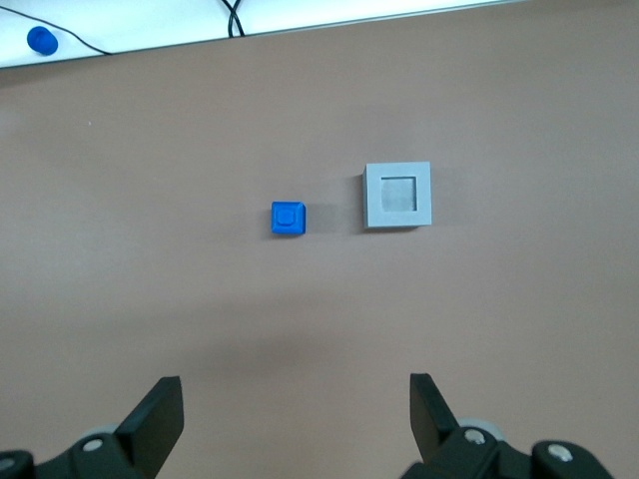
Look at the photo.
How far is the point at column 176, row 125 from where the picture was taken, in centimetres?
64.1 centimetres

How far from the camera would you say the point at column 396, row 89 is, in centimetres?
63.2 centimetres

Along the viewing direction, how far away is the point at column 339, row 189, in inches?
24.9 inches

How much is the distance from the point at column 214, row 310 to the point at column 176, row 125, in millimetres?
317 millimetres

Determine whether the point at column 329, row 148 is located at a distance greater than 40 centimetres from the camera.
Yes

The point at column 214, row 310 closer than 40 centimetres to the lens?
No

